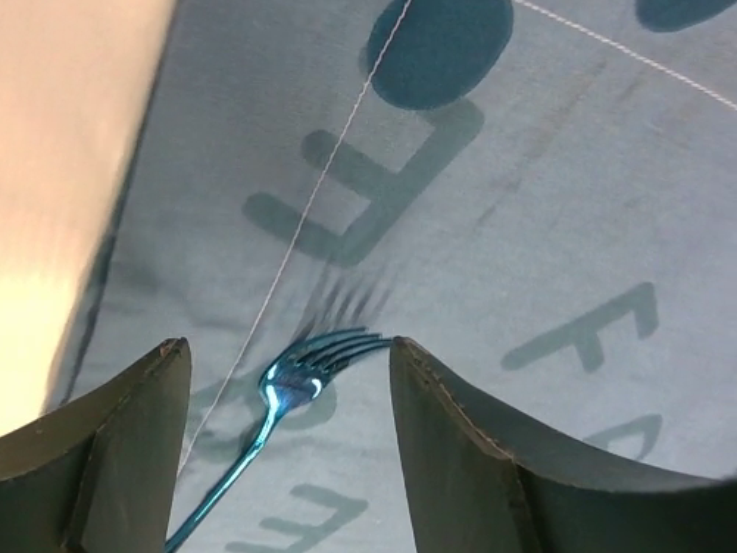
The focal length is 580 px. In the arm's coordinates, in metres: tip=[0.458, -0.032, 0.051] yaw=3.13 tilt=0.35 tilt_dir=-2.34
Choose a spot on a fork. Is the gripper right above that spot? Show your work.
Fork: at (292, 383)
Going straight down, the gripper lands at: (267, 293)
Offset right in the picture ≈ 0.007 m
Offset up in the picture ≈ -0.040 m
Picture right, in the arm's axes = (cos(yaw), sin(yaw)) = (cos(3.13), sin(3.13)) = (-1.000, 0.012)
Picture up, in the arm's axes = (-sin(yaw), cos(yaw)) = (-0.012, -1.000)
Move = offset right × picture right + offset up × picture up = 0.007 × (-1.000, 0.012) + (-0.040) × (-0.012, -1.000) = (-0.007, 0.040) m
Goal = tip + move = (0.458, -0.032) + (-0.007, 0.040) = (0.451, 0.008) m
Length of the move = √((-0.007)² + 0.040²) = 0.041 m
Lined up (within 0.02 m)? 0.041 ≥ 0.02, so no
